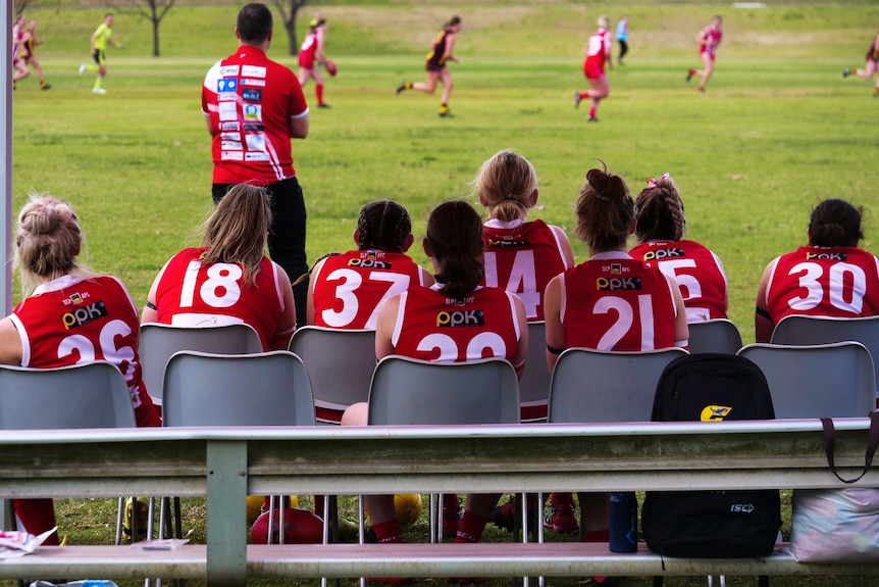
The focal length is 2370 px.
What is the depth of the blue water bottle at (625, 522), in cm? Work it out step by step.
Edges: (623, 492), (623, 553)
Physical size ≈ 16.9 cm
Size in pixels = 553 − 492 = 61 px
Distance from the camera = focal length × physical size ÷ size in pixels = 2370 × 16.9 ÷ 61 = 656.6 cm
